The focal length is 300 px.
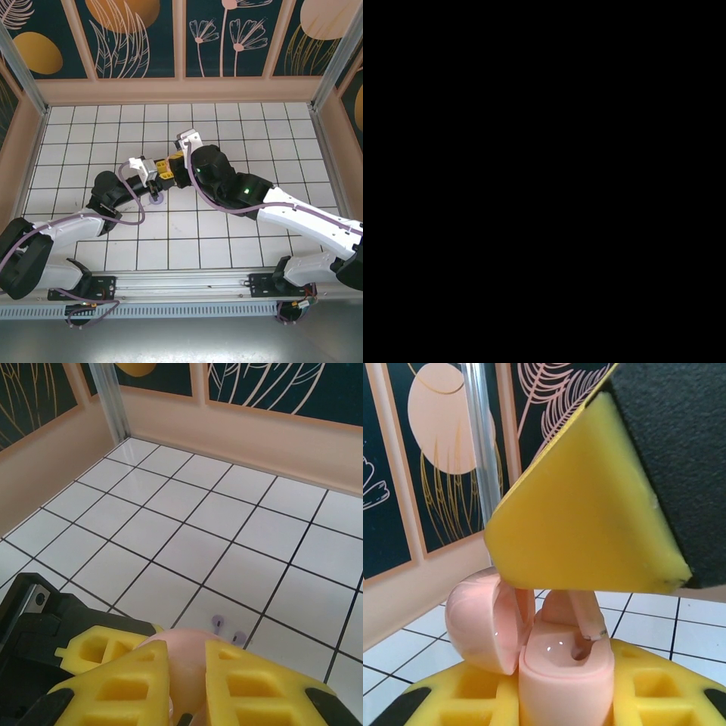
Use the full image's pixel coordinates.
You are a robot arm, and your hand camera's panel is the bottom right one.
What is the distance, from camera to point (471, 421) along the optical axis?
792 mm

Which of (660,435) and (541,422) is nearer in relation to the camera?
(660,435)

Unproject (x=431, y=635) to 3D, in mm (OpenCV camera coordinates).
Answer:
(-212, 173, 577)

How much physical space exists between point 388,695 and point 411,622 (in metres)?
0.205

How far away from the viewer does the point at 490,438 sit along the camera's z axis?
0.805 meters

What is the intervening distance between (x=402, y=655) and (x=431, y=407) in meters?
0.520

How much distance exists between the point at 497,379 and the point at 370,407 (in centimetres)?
32.0

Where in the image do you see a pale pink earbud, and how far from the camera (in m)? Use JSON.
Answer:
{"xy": [588, 620], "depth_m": 0.069}

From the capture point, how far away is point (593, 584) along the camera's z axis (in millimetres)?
56

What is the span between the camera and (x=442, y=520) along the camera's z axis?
28.78 inches

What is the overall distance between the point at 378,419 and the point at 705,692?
67.7 cm

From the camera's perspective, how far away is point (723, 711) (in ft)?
0.176

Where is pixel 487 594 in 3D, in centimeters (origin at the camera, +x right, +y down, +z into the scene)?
(-1.2, 1.0, 6.2)

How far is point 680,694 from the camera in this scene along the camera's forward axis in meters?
0.060

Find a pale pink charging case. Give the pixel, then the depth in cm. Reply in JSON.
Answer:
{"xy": [564, 666], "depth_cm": 6.0}

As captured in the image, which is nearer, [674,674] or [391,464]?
[674,674]

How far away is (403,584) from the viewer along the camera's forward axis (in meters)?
0.649

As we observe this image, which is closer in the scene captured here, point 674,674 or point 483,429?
point 674,674

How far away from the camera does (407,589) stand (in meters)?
0.655
